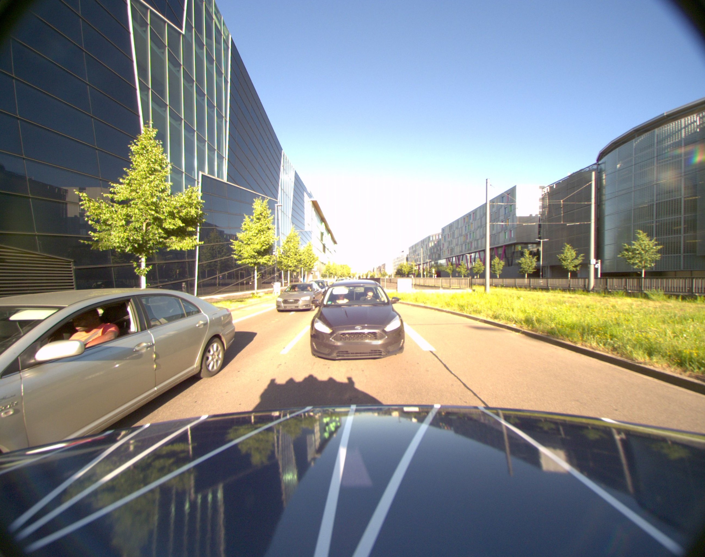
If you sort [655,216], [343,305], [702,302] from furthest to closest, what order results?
[655,216], [702,302], [343,305]

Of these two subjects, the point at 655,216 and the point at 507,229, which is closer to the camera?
the point at 655,216

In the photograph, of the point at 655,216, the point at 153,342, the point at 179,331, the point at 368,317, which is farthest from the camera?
the point at 655,216

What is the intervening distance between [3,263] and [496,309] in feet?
60.8

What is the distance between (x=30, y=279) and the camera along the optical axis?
902 centimetres

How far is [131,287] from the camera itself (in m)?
13.1

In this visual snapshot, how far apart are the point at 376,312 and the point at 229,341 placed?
9.33 ft

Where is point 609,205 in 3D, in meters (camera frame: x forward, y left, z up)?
(43.90, -45.40, 13.39)

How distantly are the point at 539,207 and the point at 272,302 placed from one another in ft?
268

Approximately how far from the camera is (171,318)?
3360 millimetres

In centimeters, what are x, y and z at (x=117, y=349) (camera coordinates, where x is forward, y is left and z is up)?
(276, 263, -75)

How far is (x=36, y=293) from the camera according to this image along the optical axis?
924 cm

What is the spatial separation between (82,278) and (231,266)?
42.4 ft

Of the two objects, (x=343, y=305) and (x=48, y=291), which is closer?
(x=343, y=305)

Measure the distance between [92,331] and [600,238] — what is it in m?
66.8

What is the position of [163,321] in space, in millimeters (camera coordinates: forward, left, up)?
(3264, 2516, -532)

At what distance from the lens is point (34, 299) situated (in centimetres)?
1081

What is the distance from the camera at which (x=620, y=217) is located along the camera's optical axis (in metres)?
41.7

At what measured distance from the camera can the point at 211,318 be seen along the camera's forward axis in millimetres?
4218

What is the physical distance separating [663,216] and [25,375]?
59542 millimetres

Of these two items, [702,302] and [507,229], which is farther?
[507,229]

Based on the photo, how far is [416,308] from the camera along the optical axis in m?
12.7

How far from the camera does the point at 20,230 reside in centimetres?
882
